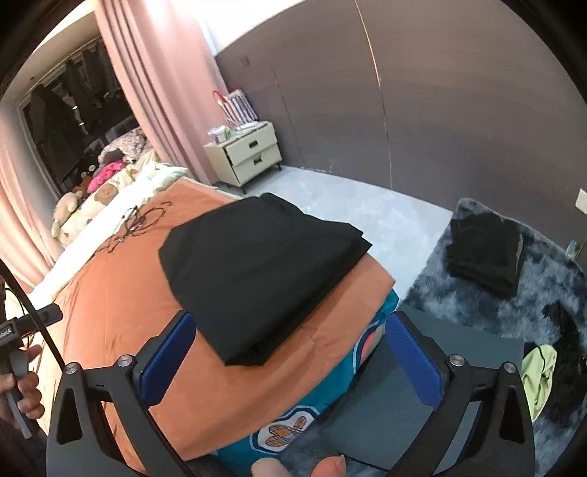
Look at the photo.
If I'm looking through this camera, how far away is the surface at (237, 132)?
1.59 m from the camera.
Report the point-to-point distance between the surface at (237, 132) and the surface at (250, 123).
~0.14 m
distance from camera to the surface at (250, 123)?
It's about 1.64 m away.
